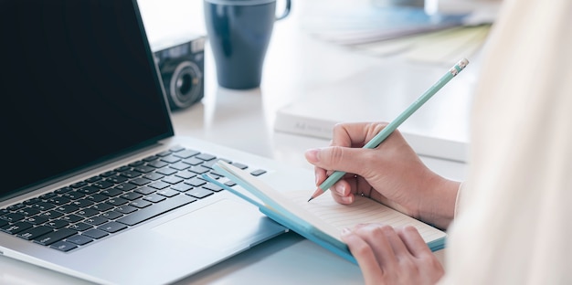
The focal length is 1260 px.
real length of the pencil (millimeters) ... 190
width of the pencil in scene (millimeters) ... 6
the notebook @ (321, 211) measured length (millimeters) ... 209
farther of the keyboard key @ (155, 210) and the camera ... camera
